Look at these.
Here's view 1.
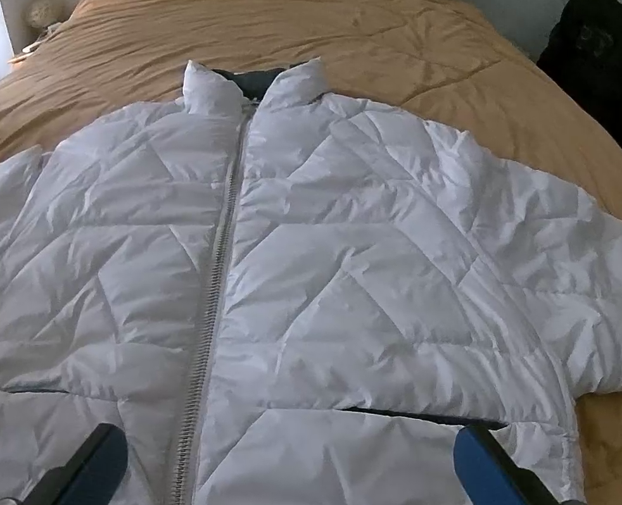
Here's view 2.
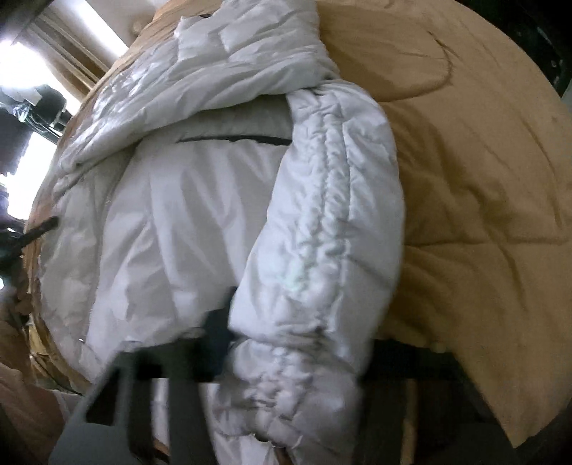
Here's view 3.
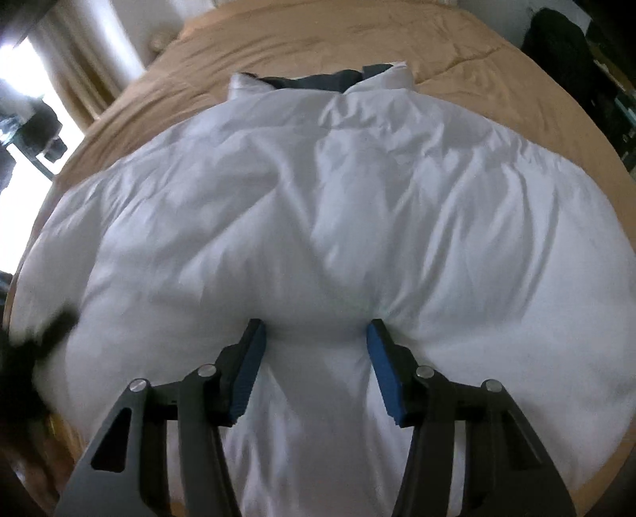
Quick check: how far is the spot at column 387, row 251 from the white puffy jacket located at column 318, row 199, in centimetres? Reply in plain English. From the spot at column 387, row 251 to the white puffy jacket located at column 318, row 199 it is 4.9 cm.
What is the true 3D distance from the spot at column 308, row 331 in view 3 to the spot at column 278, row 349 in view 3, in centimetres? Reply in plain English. The distance separating the spot at column 308, row 331 in view 3 and the spot at column 278, row 349 in view 3 is roughly 1.8 cm.
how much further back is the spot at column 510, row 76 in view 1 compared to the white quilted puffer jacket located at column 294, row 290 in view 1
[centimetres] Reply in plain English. The spot at column 510, row 76 in view 1 sits deeper in the scene than the white quilted puffer jacket located at column 294, row 290 in view 1, by 46.0 cm.
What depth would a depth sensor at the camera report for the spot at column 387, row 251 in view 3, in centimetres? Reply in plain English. From where the picture was taken, the spot at column 387, row 251 in view 3 is about 12.0 cm away.
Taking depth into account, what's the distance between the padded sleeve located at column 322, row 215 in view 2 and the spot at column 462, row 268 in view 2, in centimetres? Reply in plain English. As the crow flies, the padded sleeve located at column 322, row 215 in view 2 to the spot at column 462, row 268 in view 2 is 9.5 cm.
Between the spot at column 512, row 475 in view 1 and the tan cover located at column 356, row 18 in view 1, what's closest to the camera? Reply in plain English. Looking at the spot at column 512, row 475 in view 1 and the tan cover located at column 356, row 18 in view 1, the camera sits closer to the spot at column 512, row 475 in view 1.
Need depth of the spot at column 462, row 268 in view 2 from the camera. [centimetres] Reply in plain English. The distance from the camera to the spot at column 462, row 268 in view 2 is 9.6 cm.
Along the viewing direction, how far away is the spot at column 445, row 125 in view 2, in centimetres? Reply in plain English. The estimated depth of the spot at column 445, row 125 in view 2 from the camera is 11.7 cm.
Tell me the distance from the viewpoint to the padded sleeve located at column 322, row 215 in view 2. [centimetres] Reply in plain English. In camera coordinates, the padded sleeve located at column 322, row 215 in view 2 has a depth of 8.0 cm.
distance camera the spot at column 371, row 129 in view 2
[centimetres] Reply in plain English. The camera's distance to the spot at column 371, row 129 in view 2 comes out to 9.5 cm.
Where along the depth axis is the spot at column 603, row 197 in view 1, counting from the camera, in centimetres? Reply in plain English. From where the picture was taken, the spot at column 603, row 197 in view 1 is about 45.5 cm away.
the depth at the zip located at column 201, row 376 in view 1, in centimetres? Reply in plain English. By my estimate, the zip located at column 201, row 376 in view 1 is 26.0 cm from the camera.
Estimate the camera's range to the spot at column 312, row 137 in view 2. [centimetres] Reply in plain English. The distance from the camera to the spot at column 312, row 137 in view 2 is 9.7 cm.
